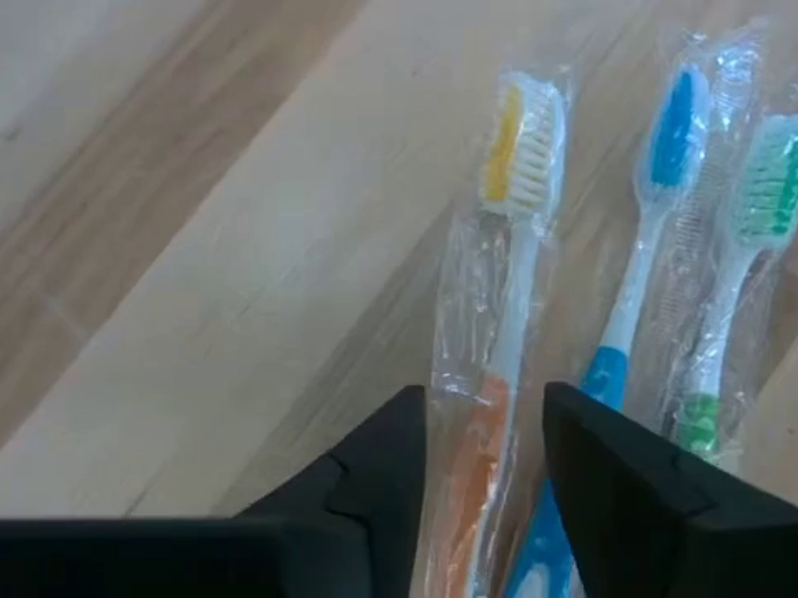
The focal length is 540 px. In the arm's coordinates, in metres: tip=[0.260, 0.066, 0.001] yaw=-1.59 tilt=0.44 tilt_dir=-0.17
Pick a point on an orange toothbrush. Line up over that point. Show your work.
Orange toothbrush: pixel (514, 316)
Going straight down, the gripper lands at: (482, 392)
Gap right in the picture: about 0.008 m
Gap up in the picture: about 0.017 m
Picture right, in the arm's axes = (cos(yaw), sin(yaw)) = (cos(-1.59), sin(-1.59)) = (-0.019, -1.000)
Picture up, in the arm's axes = (-sin(yaw), cos(yaw)) = (1.000, -0.019)
Move = gap right * picture right + gap up * picture up = 0.008 * (-0.019, -1.000) + 0.017 * (1.000, -0.019) = (0.017, -0.008) m
Goal = tip + move = (0.260, 0.066) + (0.017, -0.008) = (0.277, 0.058) m
Length of the move = sqrt(0.017^2 + (-0.008)^2) = 0.019 m
Lined up before the move (within 0.02 m)? 0.019 < 0.02, so yes
